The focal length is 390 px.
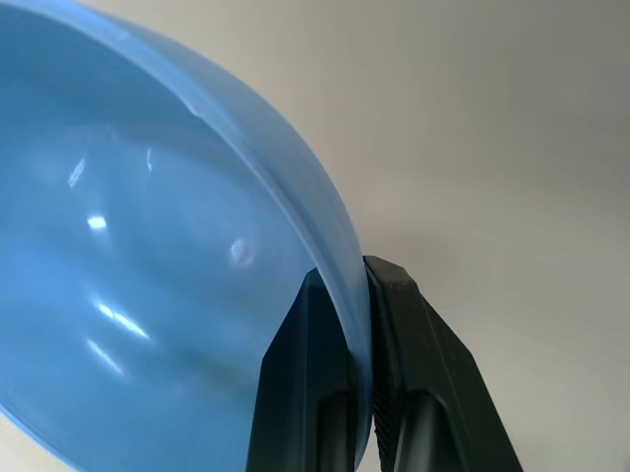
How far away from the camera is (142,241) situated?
14.4 cm

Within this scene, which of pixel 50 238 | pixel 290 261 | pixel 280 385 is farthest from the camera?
pixel 50 238

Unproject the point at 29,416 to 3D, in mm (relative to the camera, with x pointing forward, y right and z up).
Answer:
(131, -98, -61)

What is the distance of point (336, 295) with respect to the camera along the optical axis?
6.3cm

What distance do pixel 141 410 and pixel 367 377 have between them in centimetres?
11.3

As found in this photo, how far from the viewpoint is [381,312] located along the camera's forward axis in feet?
0.23

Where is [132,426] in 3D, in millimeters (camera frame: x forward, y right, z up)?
(139, -66, -69)

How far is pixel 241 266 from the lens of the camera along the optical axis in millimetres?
131

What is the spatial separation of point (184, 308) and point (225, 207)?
5.2 cm

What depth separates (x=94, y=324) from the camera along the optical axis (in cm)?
15.1

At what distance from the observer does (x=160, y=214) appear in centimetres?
13.4

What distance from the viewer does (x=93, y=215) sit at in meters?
0.14

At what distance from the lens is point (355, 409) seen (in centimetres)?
6.5

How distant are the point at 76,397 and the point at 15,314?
38 millimetres

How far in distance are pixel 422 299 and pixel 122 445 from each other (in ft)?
0.41

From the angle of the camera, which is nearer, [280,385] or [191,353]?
[280,385]

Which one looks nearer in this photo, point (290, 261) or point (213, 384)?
point (290, 261)

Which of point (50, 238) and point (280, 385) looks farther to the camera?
point (50, 238)

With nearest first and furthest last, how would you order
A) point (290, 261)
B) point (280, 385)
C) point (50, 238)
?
1. point (280, 385)
2. point (290, 261)
3. point (50, 238)

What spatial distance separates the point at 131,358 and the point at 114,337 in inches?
0.42

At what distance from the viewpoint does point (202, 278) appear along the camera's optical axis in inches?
5.62

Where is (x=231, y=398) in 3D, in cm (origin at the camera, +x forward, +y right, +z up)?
(13.8, -3.0, -5.8)

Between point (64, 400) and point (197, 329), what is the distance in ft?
0.17
